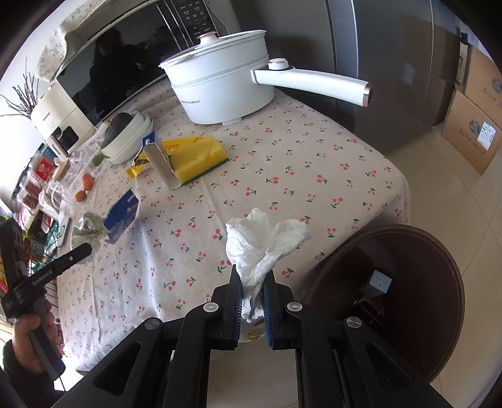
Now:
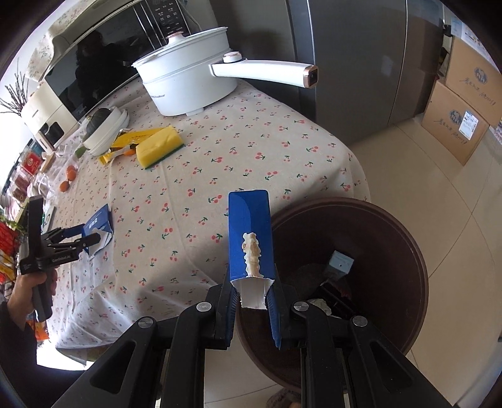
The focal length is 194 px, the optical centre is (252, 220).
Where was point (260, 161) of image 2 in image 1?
[322, 185]
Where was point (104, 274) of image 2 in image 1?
[138, 305]
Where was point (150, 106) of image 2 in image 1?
[176, 112]
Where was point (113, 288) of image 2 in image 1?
hidden
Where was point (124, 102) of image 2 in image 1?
[146, 107]
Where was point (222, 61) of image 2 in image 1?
[266, 68]
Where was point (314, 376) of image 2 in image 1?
on the gripper
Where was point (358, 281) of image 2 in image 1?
[393, 298]
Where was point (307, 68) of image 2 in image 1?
[367, 86]
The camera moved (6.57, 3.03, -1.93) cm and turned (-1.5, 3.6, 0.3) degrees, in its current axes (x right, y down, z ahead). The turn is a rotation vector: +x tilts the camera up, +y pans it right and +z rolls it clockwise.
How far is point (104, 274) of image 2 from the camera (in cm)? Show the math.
Same point in image 1: (138, 305)
Lens distortion: too large to triangulate
Depth by eye ≈ 24.2 cm
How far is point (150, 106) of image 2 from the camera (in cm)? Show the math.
Same point in image 1: (176, 112)
Lens distortion: too large to triangulate
Depth by eye ≈ 46.8 cm
